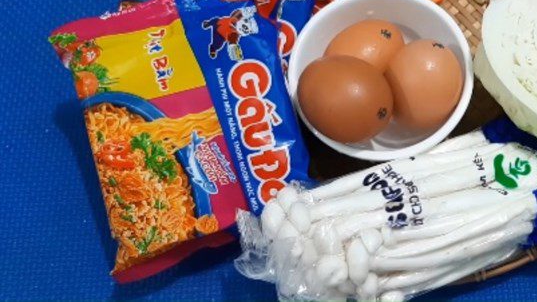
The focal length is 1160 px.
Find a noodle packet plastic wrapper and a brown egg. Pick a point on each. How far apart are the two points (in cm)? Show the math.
Noodle packet plastic wrapper: pixel (183, 119), depth ~ 63.2 cm
Brown egg: pixel (345, 98), depth ~ 61.0 cm
Difference across the image ~ 9.0 cm
Depth difference = 63.2 - 61.0 = 2.2 cm
Straight-line distance = sqrt(difference across the image**2 + depth difference**2) = sqrt(9.0**2 + 2.2**2) = 9.3 cm
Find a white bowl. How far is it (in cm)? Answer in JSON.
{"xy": [412, 30], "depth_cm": 68.9}
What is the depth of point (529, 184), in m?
0.628
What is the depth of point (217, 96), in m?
0.633
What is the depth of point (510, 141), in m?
0.643
